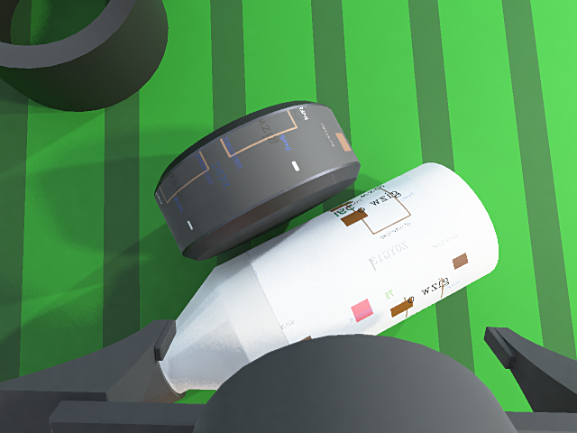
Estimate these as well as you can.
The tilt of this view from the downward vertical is 8°.
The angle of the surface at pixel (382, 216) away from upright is 56°.
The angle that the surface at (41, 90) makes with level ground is 90°.
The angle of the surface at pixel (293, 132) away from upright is 67°.
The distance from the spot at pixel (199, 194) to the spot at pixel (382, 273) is 0.077 m.
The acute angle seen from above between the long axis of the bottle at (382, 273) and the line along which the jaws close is 28°.
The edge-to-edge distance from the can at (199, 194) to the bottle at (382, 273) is 0.005 m.
